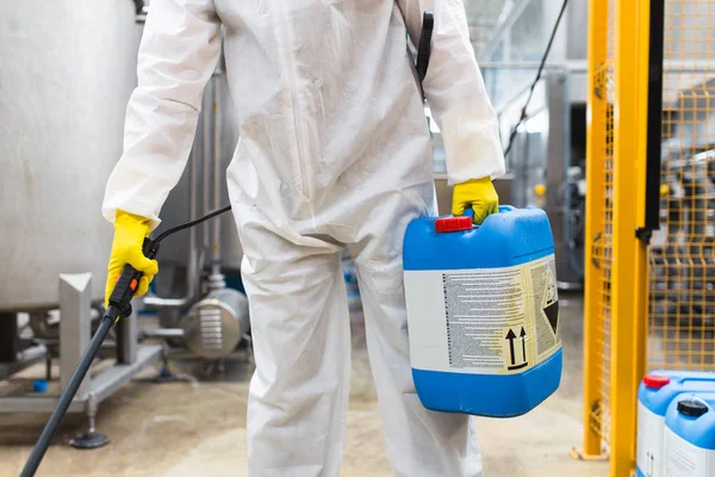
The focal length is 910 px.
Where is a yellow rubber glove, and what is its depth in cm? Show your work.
Position in the image: (130, 252)
Edges: (107, 305), (131, 214)
Apparent size = √((131 − 107)² + (305 − 214)²) = 94 px
Real size ≈ 18.6 cm
Depth = focal length × real size / apparent size = 910 × 18.6 / 94 = 180.1 cm
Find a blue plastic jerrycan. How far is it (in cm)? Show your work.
Position in the image: (484, 311)
Edges: (470, 218), (491, 416)
Apparent size = √((491 − 470)² + (416 − 218)²) = 199 px
Real size ≈ 37.7 cm
Depth = focal length × real size / apparent size = 910 × 37.7 / 199 = 172.4 cm
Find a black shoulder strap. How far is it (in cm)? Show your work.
Position in the image: (424, 44)
Edges: (420, 84), (429, 12)
Apparent size = √((429 − 420)² + (84 − 12)²) = 73 px
Real size ≈ 14.3 cm
Depth = focal length × real size / apparent size = 910 × 14.3 / 73 = 178.3 cm
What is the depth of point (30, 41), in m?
2.666
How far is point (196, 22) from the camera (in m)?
1.832
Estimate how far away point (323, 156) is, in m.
1.774
